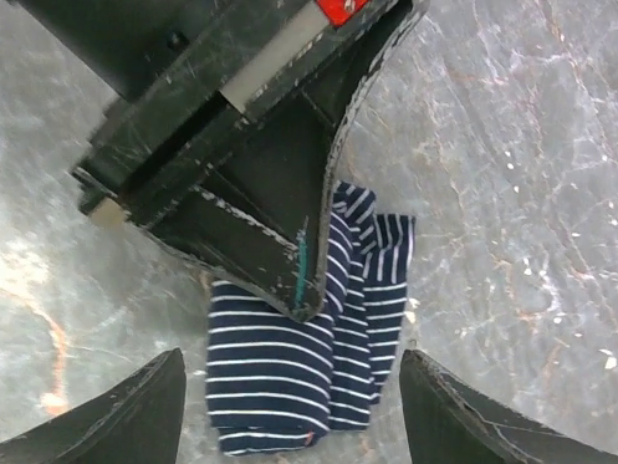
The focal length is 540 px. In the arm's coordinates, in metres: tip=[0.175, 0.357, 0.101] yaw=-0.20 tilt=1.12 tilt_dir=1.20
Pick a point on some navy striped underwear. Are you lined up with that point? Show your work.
Navy striped underwear: at (295, 373)
Spot straight below the gripper: (243, 373)
Offset right in the image ≈ 0.019 m
Offset up in the image ≈ 0.001 m
Image right, in the arm's axes = (cos(yaw), sin(yaw)) = (cos(-0.20), sin(-0.20)) = (0.980, -0.199)
Image up, in the arm's axes = (-sin(yaw), cos(yaw)) = (0.199, 0.980)
Move = offset right * image right + offset up * image up = 0.019 * (0.980, -0.199) + 0.001 * (0.199, 0.980) = (0.019, -0.003) m
Target = tip + move = (0.175, 0.357) + (0.019, -0.003) = (0.194, 0.354) m
Distance to move = sqrt(0.019^2 + (-0.003)^2) = 0.019 m
Lined up (within 0.02 m)? 0.019 < 0.02, so yes
